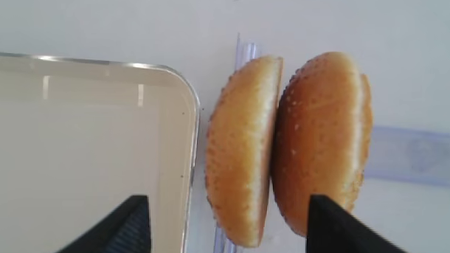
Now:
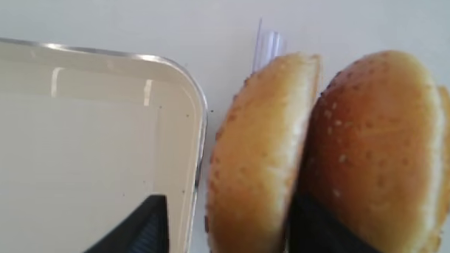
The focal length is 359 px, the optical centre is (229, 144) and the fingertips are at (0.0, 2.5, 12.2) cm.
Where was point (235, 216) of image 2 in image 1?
[228, 168]
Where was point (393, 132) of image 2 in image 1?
[328, 104]
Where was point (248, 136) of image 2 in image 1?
[234, 112]
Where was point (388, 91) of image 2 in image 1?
[326, 78]
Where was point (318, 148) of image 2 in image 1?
[282, 124]
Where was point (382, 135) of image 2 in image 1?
[321, 107]
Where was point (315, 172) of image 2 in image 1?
[280, 141]
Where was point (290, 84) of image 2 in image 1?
[261, 76]
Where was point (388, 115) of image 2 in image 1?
[325, 93]
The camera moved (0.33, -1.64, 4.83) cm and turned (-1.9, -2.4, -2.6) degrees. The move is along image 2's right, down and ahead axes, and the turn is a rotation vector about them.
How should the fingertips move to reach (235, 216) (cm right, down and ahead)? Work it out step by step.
In image 1: (228, 168)
Lens distortion: small
Without the rotation = (228, 168) rotated by (1.9, 2.4, 2.6) degrees = (242, 156)
Shift in y = 156 - 216 = -60 px
Pixels from centre = 156 - 144 = 12 px
Depth = (focal length * move down - pixels from centre * move ahead) / shift = (359 * (-1.64) - 12 * 4.83) / (-60) = (-588.76 - 57.96) / (-60) = -646.72 / (-60) = 10.8 cm
Right of the camera = (x - centre x) * depth / focal length = (235 - 229) * 10.8 / 359 = 0.2 cm
Down from the camera = (y - centre y) * depth / focal length = (216 - 144) * 10.8 / 359 = 2.2 cm
From the fingertips = (right, down, depth) - fingertips = (0.2, 2.2, 10.8) - (0.0, 2.5, 12.2) = (0.2, -0.3, -1.4) cm
If I closed now, would that point be between the fingertips? yes
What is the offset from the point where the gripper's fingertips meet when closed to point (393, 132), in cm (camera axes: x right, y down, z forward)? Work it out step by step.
In image 1: (328, 104)
Lens distortion: small
Without the rotation = (328, 104) rotated by (1.9, 2.4, 2.6) degrees = (347, 96)
Shift in x = 347 - 393 = -46 px
Pixels from centre = 347 - 229 = 118 px
Depth = (focal length * move right - pixels from centre * move ahead) / shift = (359 * 0.33 - 118 * 4.83) / (-46) = (118.47 - 569.94) / (-46) = -451.47 / (-46) = 9.8 cm
Right of the camera = (x - centre x) * depth / focal length = (393 - 229) * 9.8 / 359 = 4.5 cm
Down from the camera = (y - centre y) * depth / focal length = (132 - 144) * 9.8 / 359 = -0.3 cm
From the fingertips = (right, down, depth) - fingertips = (4.5, -0.3, 9.8) - (0.0, 2.5, 12.2) = (4.5, -2.8, -2.4) cm
If I closed now, would that point be between the fingertips? no
